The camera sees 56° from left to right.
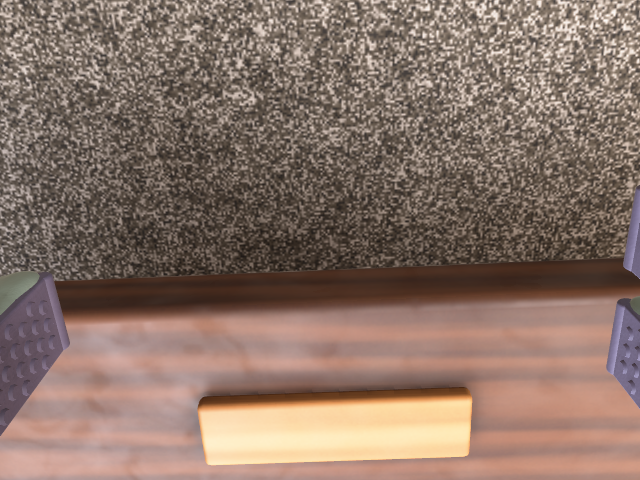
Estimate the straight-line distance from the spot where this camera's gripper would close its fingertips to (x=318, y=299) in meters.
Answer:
0.210

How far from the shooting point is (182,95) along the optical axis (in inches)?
41.65

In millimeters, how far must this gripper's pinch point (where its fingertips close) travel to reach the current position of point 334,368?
228

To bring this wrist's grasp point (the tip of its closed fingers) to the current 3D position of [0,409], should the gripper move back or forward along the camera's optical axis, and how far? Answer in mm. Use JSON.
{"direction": "back", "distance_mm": 23}

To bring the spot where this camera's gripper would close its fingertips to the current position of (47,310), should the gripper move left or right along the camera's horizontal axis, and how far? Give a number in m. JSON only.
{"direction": "left", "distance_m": 0.060}

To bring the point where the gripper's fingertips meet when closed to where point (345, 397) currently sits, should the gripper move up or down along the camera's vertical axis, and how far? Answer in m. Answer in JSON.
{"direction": "down", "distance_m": 0.079}

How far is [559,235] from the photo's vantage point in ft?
3.794

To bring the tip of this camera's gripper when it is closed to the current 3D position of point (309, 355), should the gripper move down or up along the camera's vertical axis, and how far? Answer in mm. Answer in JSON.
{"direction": "down", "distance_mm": 55}

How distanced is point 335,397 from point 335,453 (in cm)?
3.7

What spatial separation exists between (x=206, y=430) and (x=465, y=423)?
0.151m

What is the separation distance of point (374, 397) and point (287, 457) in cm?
6.6

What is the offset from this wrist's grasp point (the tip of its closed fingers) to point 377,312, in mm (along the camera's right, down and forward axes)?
(28, 29, 205)

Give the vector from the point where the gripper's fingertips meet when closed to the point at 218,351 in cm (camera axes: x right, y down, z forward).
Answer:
(-6.2, 5.3, 21.5)

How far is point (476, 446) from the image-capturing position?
371 mm

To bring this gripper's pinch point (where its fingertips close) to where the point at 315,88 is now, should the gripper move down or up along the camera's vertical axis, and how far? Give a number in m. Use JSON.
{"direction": "up", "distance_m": 0.278}

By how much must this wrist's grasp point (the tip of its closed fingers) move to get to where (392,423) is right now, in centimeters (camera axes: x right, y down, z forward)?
(3.8, 9.5, 21.8)

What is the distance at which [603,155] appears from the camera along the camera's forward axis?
1095mm

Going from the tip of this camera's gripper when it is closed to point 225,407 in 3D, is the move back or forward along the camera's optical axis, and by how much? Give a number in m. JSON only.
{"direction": "forward", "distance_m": 0.216}

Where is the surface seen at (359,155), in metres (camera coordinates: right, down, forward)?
(0.072, -0.155, 1.098)

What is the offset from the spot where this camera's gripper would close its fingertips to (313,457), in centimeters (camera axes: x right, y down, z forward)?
(-0.8, 11.8, 22.8)
